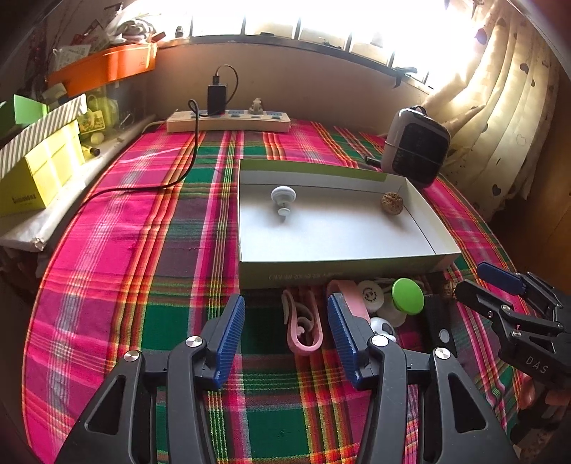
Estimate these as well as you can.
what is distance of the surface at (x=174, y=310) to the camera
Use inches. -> Approx. 6 inches
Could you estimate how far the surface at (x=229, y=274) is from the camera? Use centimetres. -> Approx. 18 centimetres
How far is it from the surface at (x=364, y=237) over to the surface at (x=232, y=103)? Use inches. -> Approx. 19 inches
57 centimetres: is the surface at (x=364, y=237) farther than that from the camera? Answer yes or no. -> No
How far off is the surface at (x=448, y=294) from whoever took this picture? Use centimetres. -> Approx. 17 centimetres
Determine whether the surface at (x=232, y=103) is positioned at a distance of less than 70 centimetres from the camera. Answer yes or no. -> Yes
